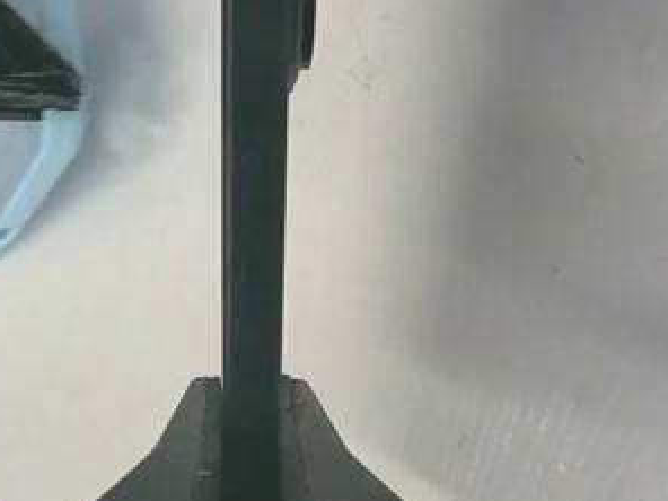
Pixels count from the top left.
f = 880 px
distance from camera to the spot at x=330, y=64?
=> Roughly 263 millimeters.
How far does the spot at x=396, y=3 lie from the point of view of this shot?
=> That's 250 millimeters.
So how far away from us is the spot at x=585, y=350 in this picture?
=> About 219 millimeters from the camera.
What margin of depth does the spot at x=407, y=141 have over the spot at x=192, y=434?
=> About 135 millimeters.
Which is farther away in this picture, the spot at x=267, y=493 or the spot at x=143, y=330?
=> I think the spot at x=143, y=330.
